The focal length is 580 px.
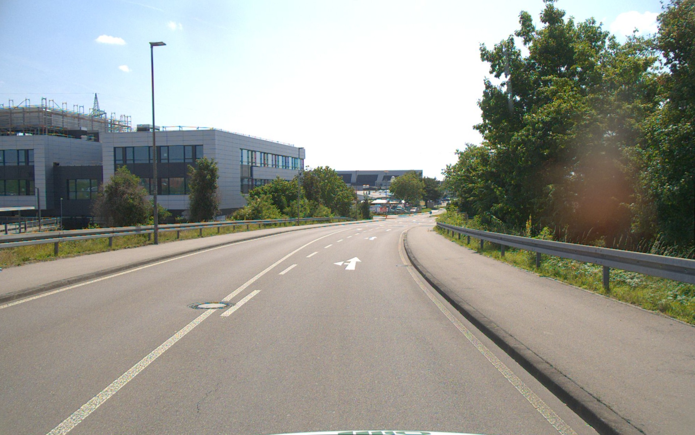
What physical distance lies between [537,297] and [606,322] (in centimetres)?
236

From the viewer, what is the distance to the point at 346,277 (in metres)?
14.0

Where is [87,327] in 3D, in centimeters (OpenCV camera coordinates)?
(-348, 141, 765)

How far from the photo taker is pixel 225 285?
12105 mm

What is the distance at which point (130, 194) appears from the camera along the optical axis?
102 feet

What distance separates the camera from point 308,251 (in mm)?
22935

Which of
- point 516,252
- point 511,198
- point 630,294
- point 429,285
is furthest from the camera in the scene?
point 511,198

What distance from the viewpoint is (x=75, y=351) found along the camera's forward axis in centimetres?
639

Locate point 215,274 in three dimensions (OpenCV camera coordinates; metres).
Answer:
(-3.30, 1.39, 14.05)

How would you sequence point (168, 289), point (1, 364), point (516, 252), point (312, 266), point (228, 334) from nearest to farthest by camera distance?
1. point (1, 364)
2. point (228, 334)
3. point (168, 289)
4. point (312, 266)
5. point (516, 252)

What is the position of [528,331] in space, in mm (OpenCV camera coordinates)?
(2120, 1358, 7073)

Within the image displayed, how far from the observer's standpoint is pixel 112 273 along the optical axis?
14.0 metres

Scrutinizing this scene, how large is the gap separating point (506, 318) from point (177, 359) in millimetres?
4358

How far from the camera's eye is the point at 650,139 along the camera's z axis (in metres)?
13.2

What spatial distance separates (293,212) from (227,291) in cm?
5675

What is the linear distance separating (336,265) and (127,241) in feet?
35.6

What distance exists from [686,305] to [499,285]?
12.3ft

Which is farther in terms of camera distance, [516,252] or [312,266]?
[516,252]

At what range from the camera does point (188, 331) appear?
7.45 m

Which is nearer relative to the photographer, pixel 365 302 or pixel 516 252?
pixel 365 302

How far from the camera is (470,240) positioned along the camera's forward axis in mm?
26593

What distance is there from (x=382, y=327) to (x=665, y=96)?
7.47 meters

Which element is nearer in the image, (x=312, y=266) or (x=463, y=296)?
(x=463, y=296)
